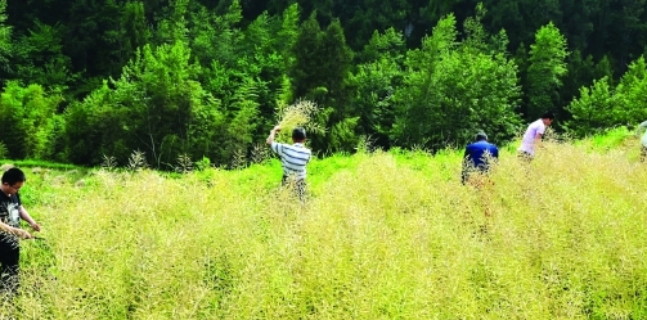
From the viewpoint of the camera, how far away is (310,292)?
5.66 meters

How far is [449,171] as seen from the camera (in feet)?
40.0

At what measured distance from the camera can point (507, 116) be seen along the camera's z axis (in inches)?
1692

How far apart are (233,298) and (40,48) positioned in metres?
50.0

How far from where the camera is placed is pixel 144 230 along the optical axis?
7.00m

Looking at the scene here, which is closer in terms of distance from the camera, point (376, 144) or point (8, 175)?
point (8, 175)

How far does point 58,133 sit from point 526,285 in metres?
34.7

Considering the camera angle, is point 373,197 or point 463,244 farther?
point 373,197

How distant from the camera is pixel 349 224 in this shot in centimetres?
701

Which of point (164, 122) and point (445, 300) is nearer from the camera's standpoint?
point (445, 300)

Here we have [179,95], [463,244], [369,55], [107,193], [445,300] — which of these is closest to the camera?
[445,300]

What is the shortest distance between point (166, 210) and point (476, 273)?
13.1 ft

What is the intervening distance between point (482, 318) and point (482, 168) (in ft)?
14.7

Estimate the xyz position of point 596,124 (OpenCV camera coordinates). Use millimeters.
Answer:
(18397, -2558, 43842)

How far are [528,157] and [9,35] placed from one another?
152ft

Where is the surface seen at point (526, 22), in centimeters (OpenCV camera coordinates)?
(1798, -1232, 5625)

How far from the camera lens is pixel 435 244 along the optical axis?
689cm

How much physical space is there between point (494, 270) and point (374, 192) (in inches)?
138

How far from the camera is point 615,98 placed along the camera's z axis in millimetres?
43262

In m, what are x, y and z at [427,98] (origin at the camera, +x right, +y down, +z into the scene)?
(6.77, -4.12, 41.65)

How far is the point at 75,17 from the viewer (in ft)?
169

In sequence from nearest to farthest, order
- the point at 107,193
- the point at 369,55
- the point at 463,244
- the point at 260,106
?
the point at 463,244, the point at 107,193, the point at 260,106, the point at 369,55

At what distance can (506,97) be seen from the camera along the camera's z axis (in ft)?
144
